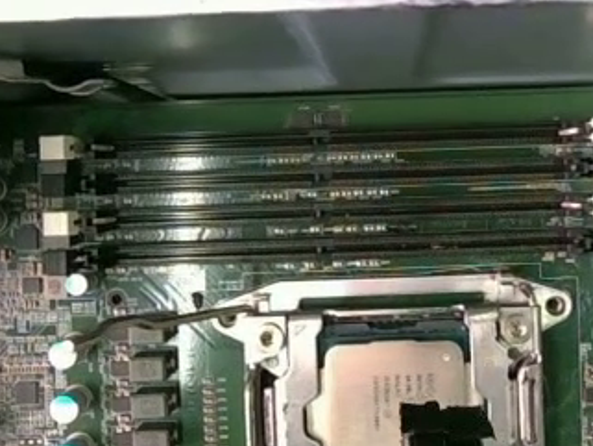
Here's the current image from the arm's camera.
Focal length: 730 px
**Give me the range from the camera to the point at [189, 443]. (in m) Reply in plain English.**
0.222 m.

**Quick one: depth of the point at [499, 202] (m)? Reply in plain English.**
Depth: 0.203 m.

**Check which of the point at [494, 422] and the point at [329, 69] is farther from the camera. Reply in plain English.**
I'd go with the point at [494, 422].

